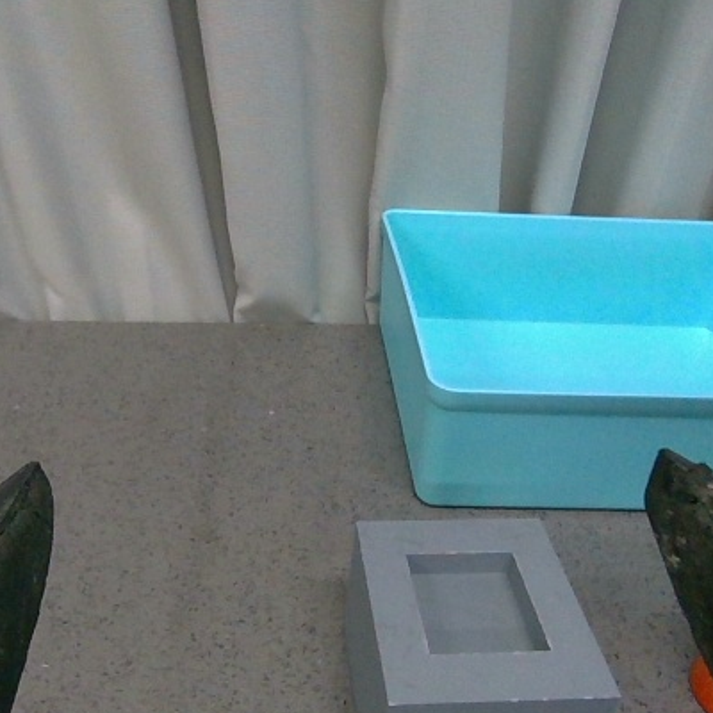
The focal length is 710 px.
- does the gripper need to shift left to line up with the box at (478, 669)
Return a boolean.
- false
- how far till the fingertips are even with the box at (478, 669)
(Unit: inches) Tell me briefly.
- 3.9 in along the approach axis.
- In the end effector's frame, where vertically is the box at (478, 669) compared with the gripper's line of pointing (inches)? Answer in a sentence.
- Moving 7.0 in down aligns it.
